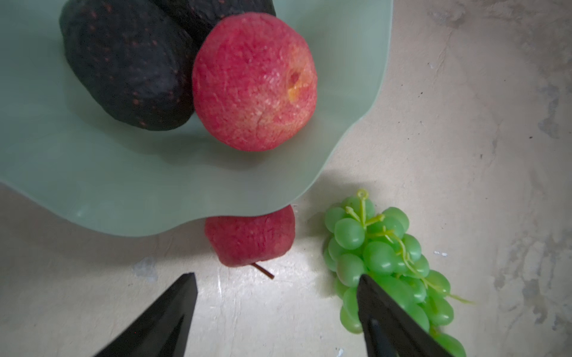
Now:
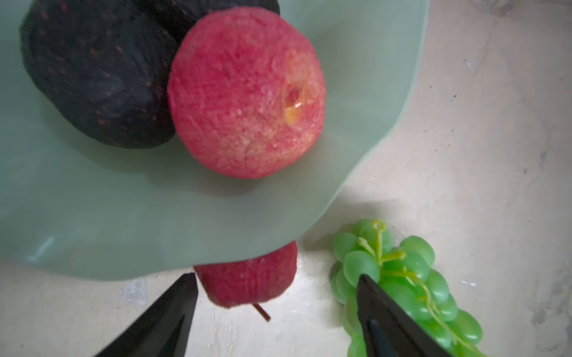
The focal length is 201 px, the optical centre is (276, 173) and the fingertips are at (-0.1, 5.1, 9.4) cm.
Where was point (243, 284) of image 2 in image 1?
[253, 239]
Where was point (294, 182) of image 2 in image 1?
[291, 156]
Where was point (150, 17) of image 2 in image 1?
[173, 20]
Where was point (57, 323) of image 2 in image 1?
[70, 301]
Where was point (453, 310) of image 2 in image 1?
[426, 268]
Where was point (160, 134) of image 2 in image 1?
[180, 116]
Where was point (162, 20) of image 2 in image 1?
[180, 23]
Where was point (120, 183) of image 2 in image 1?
[142, 160]
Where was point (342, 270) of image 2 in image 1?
[333, 238]
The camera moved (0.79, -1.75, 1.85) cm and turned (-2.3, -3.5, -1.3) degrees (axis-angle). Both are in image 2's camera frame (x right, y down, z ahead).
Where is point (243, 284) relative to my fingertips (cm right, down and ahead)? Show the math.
Same point in image 1: (253, 239)
Lens distortion: small
Corrected for the turn = (253, 239) rotated by (2.3, 3.5, 1.3) degrees = (264, 229)
Parallax in y = 229 - 284 = -55 px
Pixels from centre = 229 - 173 = 56 px
Depth = (focal length * move down - pixels from centre * move ahead) / parallax = (201 * (-1.75) - 56 * 1.85) / (-55) = (-351.75 - 103.6) / (-55) = -455.35 / (-55) = 8.3 cm
Right of the camera ≈ -1.4 cm
Down from the camera ≈ 4.3 cm
Offset = (right, down, depth) - fingertips = (-1.4, 4.3, 8.3) - (-0.1, 5.1, 9.4) = (-1.3, -0.8, -1.1) cm
If I closed now, would that point be between the fingertips? maybe
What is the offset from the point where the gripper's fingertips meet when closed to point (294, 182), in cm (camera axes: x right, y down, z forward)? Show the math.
Same point in image 1: (291, 156)
Lens distortion: small
Corrected for the turn = (291, 156) rotated by (2.3, 3.5, 1.3) degrees = (304, 148)
Parallax in y = 148 - 182 = -34 px
Pixels from centre = 148 - 173 = -25 px
Depth = (focal length * move down - pixels from centre * move ahead) / parallax = (201 * (-1.75) - (-25) * 1.85) / (-34) = (-351.75 - (-46.25)) / (-34) = -305.5 / (-34) = 9.0 cm
Right of the camera = (x - centre x) * depth / focal length = (294 - 276) * 9.0 / 201 = 0.8 cm
Down from the camera = (y - centre y) * depth / focal length = (182 - 173) * 9.0 / 201 = 0.4 cm
Offset = (right, down, depth) - fingertips = (0.8, 0.4, 9.0) - (-0.1, 5.1, 9.4) = (0.9, -4.7, -0.4) cm
If I closed now, would that point be between the fingertips? no
